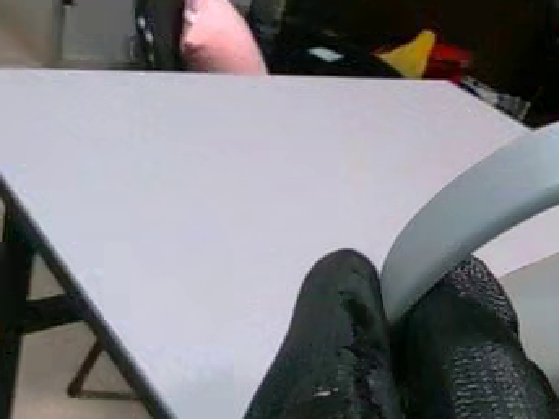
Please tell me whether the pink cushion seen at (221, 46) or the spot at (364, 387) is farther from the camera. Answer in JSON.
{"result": "pink cushion seen at (221, 46)"}

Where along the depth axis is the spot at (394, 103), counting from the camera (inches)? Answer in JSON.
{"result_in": 33.5}

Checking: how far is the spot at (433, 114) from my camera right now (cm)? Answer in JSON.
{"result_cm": 85.3}

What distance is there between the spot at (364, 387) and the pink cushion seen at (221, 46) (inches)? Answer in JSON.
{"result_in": 37.6}

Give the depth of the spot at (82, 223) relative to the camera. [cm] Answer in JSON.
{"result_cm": 44.3}

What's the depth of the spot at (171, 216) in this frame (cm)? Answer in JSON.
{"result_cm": 47.7}

